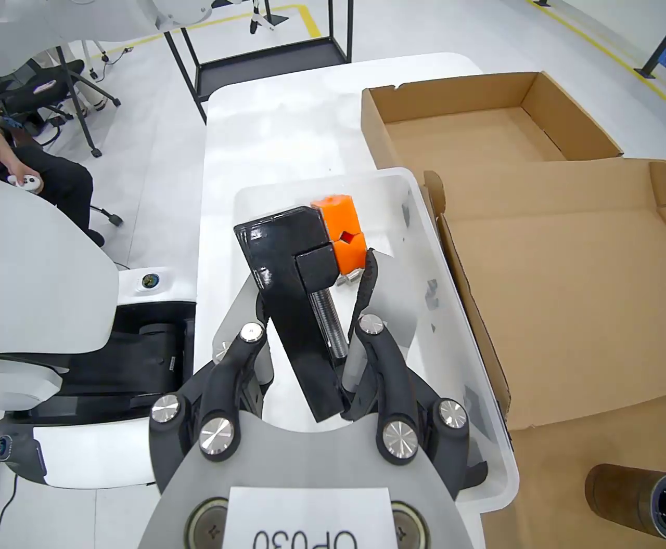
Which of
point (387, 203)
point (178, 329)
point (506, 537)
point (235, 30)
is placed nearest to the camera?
point (506, 537)

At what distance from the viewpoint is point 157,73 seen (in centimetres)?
212.6

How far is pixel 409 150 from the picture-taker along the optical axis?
40.3 centimetres

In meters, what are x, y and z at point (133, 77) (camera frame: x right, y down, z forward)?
(-1.698, -1.834, 2.155)

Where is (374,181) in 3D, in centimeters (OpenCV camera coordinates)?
(6.3, -10.9, 28.9)

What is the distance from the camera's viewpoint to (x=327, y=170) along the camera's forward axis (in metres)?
0.403

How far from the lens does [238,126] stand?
48.9 centimetres

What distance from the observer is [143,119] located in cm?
180.5

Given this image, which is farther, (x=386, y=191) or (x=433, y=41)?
(x=433, y=41)

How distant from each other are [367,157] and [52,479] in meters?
0.918

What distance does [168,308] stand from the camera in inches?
26.60

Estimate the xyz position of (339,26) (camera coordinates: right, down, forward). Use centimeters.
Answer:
(18.7, -231.1, 215.8)

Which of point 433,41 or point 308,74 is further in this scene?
point 433,41

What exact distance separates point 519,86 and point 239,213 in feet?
1.724

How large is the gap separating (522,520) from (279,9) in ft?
13.297

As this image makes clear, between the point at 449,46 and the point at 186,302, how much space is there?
266.5cm

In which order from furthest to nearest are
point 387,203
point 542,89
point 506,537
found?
point 542,89
point 387,203
point 506,537

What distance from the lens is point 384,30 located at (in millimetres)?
2042

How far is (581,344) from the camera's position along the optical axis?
0.206m

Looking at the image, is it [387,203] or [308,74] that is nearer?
[387,203]

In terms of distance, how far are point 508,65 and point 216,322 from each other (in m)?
2.617

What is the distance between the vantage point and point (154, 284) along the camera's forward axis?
685mm

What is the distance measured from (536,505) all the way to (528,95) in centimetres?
58.7
